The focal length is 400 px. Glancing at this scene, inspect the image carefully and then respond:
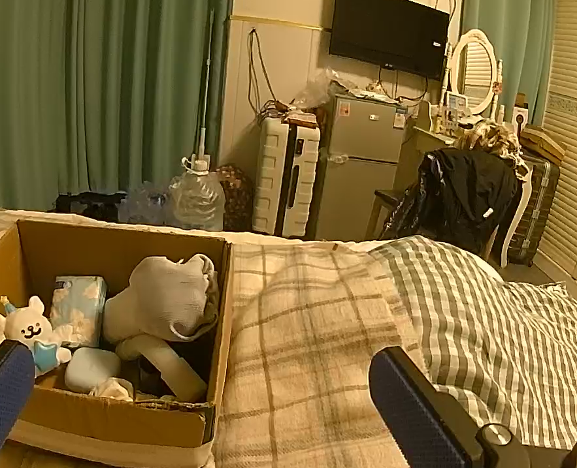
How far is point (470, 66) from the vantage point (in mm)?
2176

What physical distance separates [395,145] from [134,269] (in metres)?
1.87

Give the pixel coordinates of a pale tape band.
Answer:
(106, 446)

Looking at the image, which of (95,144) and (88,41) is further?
(95,144)

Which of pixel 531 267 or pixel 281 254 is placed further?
pixel 531 267

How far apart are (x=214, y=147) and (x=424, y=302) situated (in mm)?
2031

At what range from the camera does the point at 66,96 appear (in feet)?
6.34

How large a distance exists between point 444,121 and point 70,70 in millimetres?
2148

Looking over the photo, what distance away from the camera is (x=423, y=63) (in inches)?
84.71

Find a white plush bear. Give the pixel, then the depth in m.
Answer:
(29,324), 0.281 m

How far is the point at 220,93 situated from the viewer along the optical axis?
6.990 ft

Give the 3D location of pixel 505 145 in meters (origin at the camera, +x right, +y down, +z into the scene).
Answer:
(0.822, -0.313, 1.319)

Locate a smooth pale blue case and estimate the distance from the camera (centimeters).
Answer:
(91, 369), 30.4 centimeters

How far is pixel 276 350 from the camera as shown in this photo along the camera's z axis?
0.36 meters

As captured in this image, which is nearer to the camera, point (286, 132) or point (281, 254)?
point (281, 254)

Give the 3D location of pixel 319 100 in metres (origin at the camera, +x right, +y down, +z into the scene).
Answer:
(0.195, -0.739, 2.176)

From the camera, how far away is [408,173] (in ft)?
7.00

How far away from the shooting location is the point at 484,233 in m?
1.32

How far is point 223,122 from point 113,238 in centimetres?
197.9

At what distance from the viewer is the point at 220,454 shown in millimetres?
281

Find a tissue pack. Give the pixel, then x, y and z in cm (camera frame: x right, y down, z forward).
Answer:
(76,303), at (-19.7, 6.7, 33.8)
